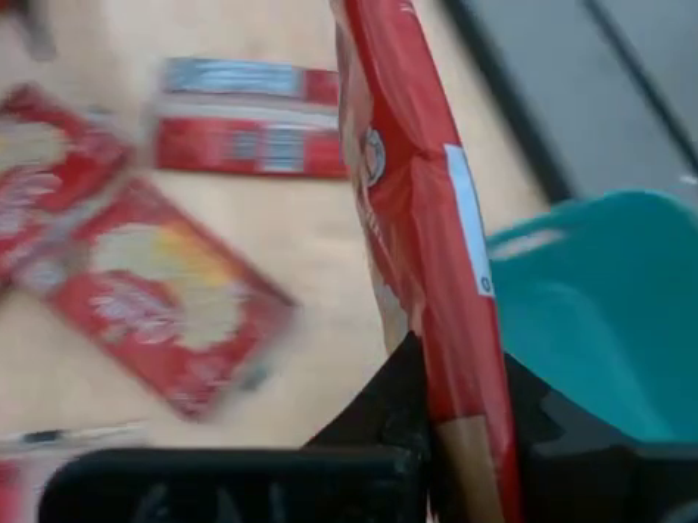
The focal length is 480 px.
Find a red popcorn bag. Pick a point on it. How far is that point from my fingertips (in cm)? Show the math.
Where the fingertips would meet: at (434, 350), depth ≈ 10.9 cm
Red popcorn bag: at (145, 282), depth ≈ 32.3 cm
Forward = object depth - fingertip depth = 32.3 - 10.9 = 21.4 cm
Right of the fingertips ≈ -17.5 cm
Down from the fingertips ≈ -0.9 cm
Straight-line distance = √(forward² + right² + down²) = √(21.4² + (-17.5)² + (-0.9)²) = 27.7 cm
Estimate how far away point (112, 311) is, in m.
0.31
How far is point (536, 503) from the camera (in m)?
0.06
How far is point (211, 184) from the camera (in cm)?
36.4
